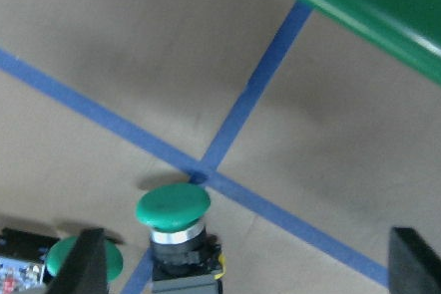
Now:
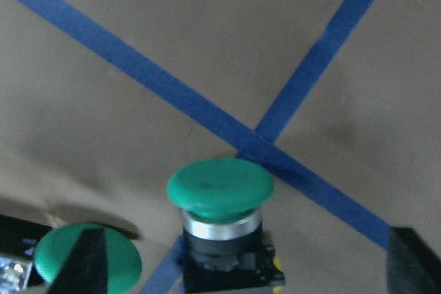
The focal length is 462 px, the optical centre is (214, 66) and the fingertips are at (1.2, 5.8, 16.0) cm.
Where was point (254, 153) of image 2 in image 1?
[202, 178]
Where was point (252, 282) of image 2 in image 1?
[200, 272]
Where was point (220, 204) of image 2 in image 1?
[171, 218]
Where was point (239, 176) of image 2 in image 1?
[184, 198]
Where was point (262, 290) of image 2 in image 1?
[208, 277]
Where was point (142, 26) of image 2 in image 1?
[111, 92]
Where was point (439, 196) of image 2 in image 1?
[345, 201]
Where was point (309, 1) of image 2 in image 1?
[232, 66]
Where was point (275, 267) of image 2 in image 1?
[218, 260]
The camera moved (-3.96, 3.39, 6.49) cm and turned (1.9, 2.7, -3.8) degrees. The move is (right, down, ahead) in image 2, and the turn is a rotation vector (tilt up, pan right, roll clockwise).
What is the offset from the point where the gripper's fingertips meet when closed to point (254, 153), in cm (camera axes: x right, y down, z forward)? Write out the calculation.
In image 1: (202, 178)
Lens distortion: small
With the camera's turn undone = (202, 178) rotated by (-1.9, -2.7, 3.8) degrees = (172, 193)
Parallax in x = 172 - 254 = -82 px
Pixels from centre = 172 - 214 = -42 px
Depth = (focal length × move right - pixels from centre × move ahead) / parallax = (462 × (-3.96) - (-42) × 6.49) / (-82) = (-1829.52 - (-272.58)) / (-82) = -1556.94 / (-82) = 19.0 cm
Right of the camera = (x - centre x) × depth / focal length = (254 - 214) × 19.0 / 462 = 1.6 cm
Down from the camera = (y - centre y) × depth / focal length = (153 - 66) × 19.0 / 462 = 3.6 cm
Offset = (right, down, depth) - fingertips = (1.6, 3.6, 19.0) - (1.2, 5.8, 16.0) = (0.4, -2.2, 3.0) cm
Is that point where the fingertips would close? no
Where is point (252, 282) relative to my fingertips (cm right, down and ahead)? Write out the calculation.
In image 1: (200, 272)
Lens distortion: small
With the camera's turn undone = (200, 272) rotated by (-1.9, -2.7, 3.8) degrees = (163, 289)
Parallax in x = 163 - 252 = -89 px
Pixels from centre = 163 - 214 = -51 px
Depth = (focal length × move right - pixels from centre × move ahead) / parallax = (462 × (-3.96) - (-51) × 6.49) / (-89) = (-1829.52 - (-330.99)) / (-89) = -1498.53 / (-89) = 16.8 cm
Right of the camera = (x - centre x) × depth / focal length = (252 - 214) × 16.8 / 462 = 1.4 cm
Down from the camera = (y - centre y) × depth / focal length = (282 - 66) × 16.8 / 462 = 7.9 cm
Offset = (right, down, depth) - fingertips = (1.4, 7.9, 16.8) - (1.2, 5.8, 16.0) = (0.2, 2.1, 0.8) cm
Is that point where the fingertips would close? no
